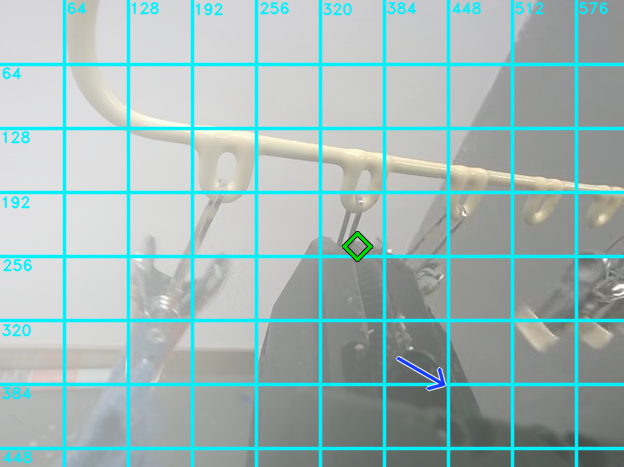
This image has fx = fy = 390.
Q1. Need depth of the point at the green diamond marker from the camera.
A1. 9.3 centimetres

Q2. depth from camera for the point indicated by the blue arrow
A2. 6.2 centimetres

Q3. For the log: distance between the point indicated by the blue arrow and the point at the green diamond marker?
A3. 3.9 centimetres

